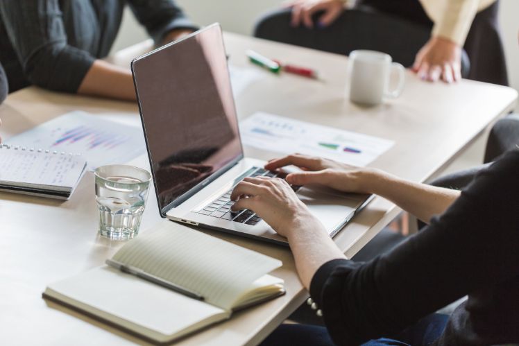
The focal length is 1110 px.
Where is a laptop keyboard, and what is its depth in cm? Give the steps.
Position in the image: (226, 202)
Opposite edges: (214, 217), (281, 173)
Size in pixels = √((281 − 214)² + (217 − 173)²) = 80 px
Physical size ≈ 10.9 cm
Distance from the camera = focal length × physical size / size in pixels = 1110 × 10.9 / 80 = 151.2 cm
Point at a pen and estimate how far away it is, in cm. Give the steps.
Position in the image: (152, 279)
Opposite edges: (106, 261), (203, 299)
Size in pixels = √((203 − 106)² + (299 − 261)²) = 104 px
Physical size ≈ 12.5 cm
Distance from the camera = focal length × physical size / size in pixels = 1110 × 12.5 / 104 = 133.4 cm
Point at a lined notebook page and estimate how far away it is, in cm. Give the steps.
Position in the image: (196, 261)
Opposite edges: (125, 245), (279, 265)
Size in pixels = √((279 − 125)² + (265 − 245)²) = 155 px
Physical size ≈ 18.8 cm
Distance from the camera = focal length × physical size / size in pixels = 1110 × 18.8 / 155 = 134.6 cm
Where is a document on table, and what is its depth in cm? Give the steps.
Position in the image: (310, 139)
Opposite edges: (239, 126), (385, 151)
Size in pixels = √((385 − 239)² + (151 − 126)²) = 148 px
Physical size ≈ 24.5 cm
Distance from the camera = focal length × physical size / size in pixels = 1110 × 24.5 / 148 = 183.8 cm
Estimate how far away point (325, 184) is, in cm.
158.9
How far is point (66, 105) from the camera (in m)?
1.920
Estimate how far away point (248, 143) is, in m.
1.801
